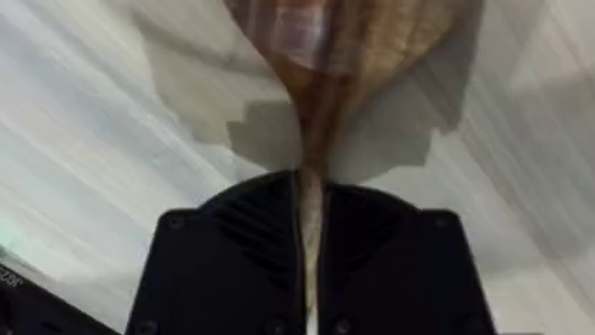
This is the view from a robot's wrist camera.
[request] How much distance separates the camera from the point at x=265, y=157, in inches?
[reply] 8
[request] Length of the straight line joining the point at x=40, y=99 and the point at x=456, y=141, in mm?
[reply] 154
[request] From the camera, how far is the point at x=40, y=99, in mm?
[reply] 195
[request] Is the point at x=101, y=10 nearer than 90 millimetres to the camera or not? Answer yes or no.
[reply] No
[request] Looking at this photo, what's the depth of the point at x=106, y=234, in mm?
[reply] 251
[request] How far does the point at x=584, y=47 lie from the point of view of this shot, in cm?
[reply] 15
